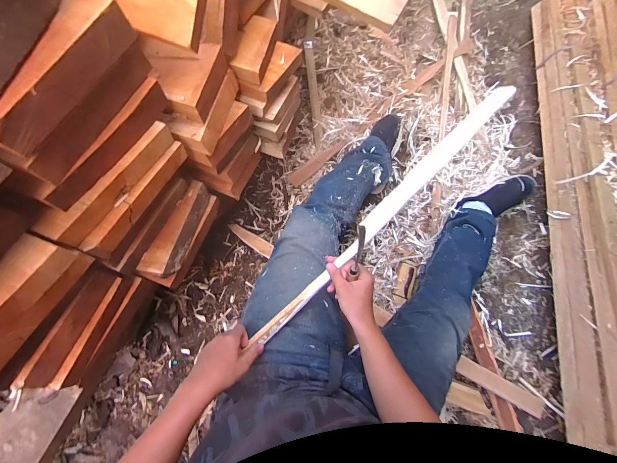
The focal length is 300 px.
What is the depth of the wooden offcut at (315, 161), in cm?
94.7
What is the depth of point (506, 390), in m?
0.765
